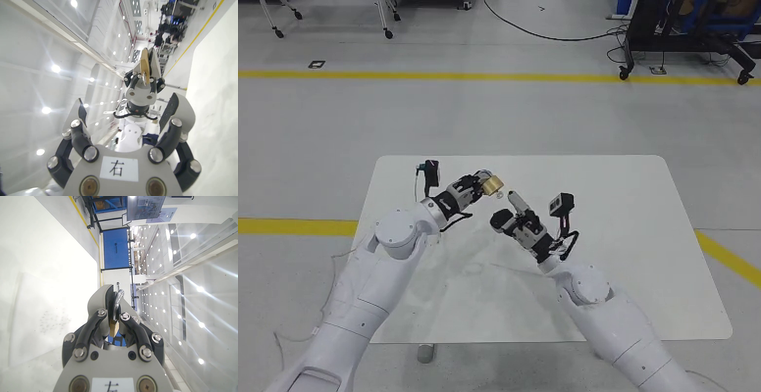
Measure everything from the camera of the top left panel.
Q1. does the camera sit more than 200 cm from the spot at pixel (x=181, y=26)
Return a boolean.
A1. true

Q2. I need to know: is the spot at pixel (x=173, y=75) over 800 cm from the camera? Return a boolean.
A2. false

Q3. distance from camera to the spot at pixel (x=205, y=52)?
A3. 35 cm

